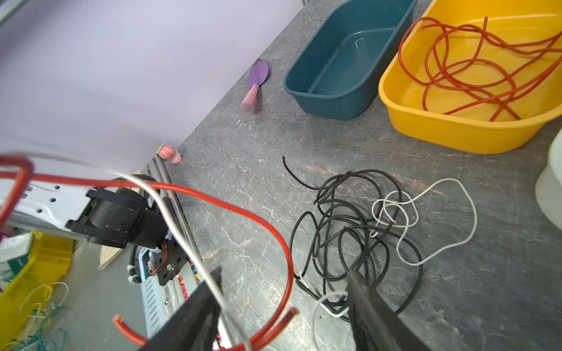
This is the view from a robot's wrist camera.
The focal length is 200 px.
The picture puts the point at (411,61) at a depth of 28.6 cm.
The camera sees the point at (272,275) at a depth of 27.6 cm.
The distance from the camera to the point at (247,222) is 34.1 cm.
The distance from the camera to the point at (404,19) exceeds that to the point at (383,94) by 4.8 cm.
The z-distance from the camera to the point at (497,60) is 26.4 cm.
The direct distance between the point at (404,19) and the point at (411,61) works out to 6.5 cm.
